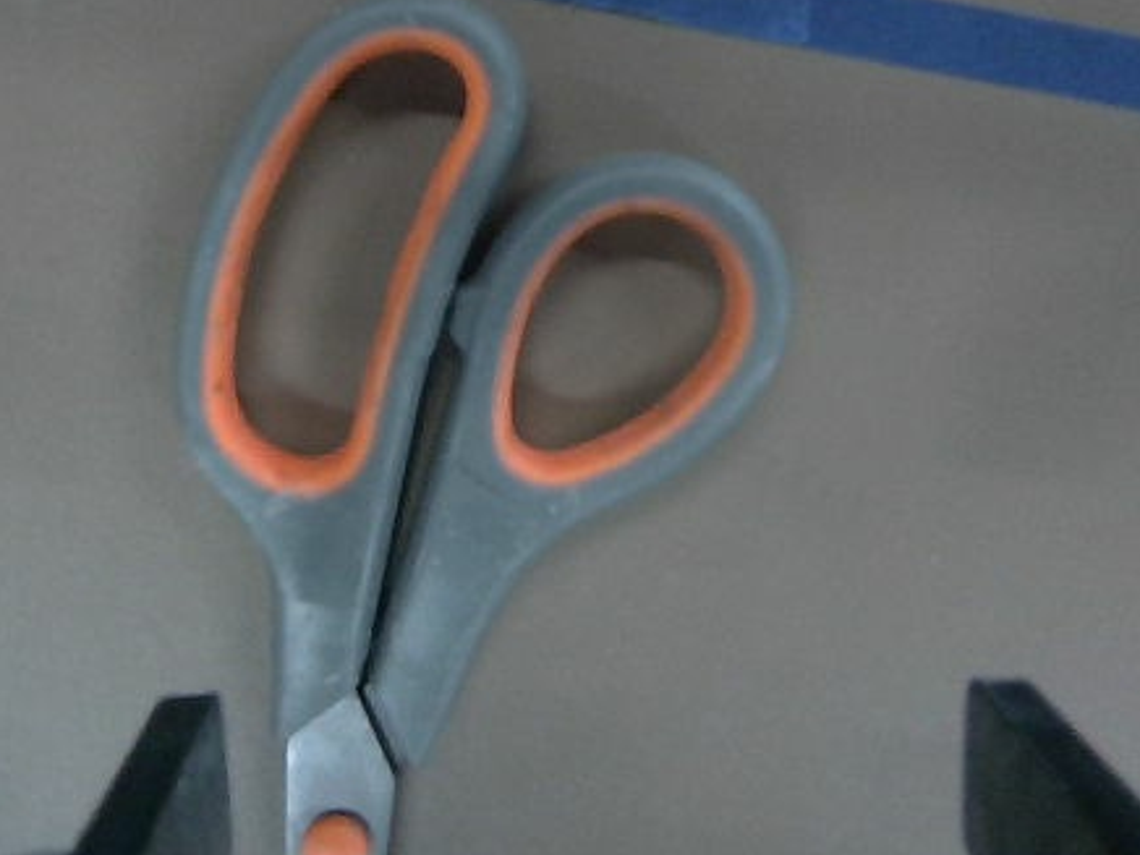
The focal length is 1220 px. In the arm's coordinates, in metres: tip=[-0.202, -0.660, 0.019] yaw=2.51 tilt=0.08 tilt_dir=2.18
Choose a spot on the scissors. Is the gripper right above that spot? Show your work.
Scissors: at (377, 636)
Going straight down, the gripper lands at: (568, 650)
Error right in the image ≈ -0.028 m
Error up in the image ≈ 0.006 m
Image right, in the arm's axes = (cos(yaw), sin(yaw)) = (cos(2.51), sin(2.51)) = (-0.807, 0.590)
Image up, in the arm's axes = (-sin(yaw), cos(yaw)) = (-0.590, -0.807)
Move = error right × image right + error up × image up = -0.028 × (-0.807, 0.590) + 0.006 × (-0.590, -0.807) = (0.019, -0.021) m
Target = tip + move = (-0.202, -0.660) + (0.019, -0.021) = (-0.183, -0.681) m
Length of the move = √(0.019² + (-0.021)²) = 0.028 m
Lined up (within 0.02 m)? 0.028 ≥ 0.02, so no
